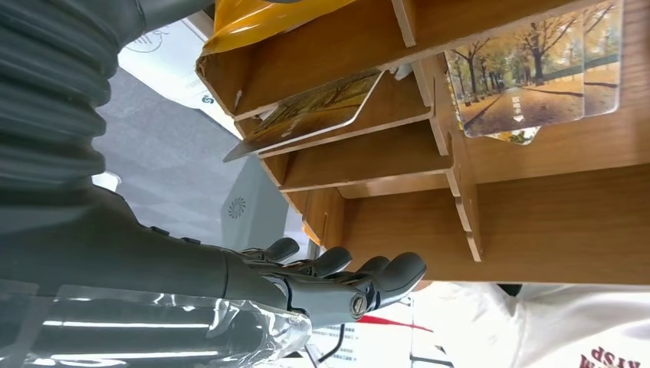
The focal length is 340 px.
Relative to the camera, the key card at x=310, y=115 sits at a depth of 5 inches.
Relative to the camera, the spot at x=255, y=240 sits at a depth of 52 inches.
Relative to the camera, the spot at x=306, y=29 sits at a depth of 7 inches.
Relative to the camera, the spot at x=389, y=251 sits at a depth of 9 inches.
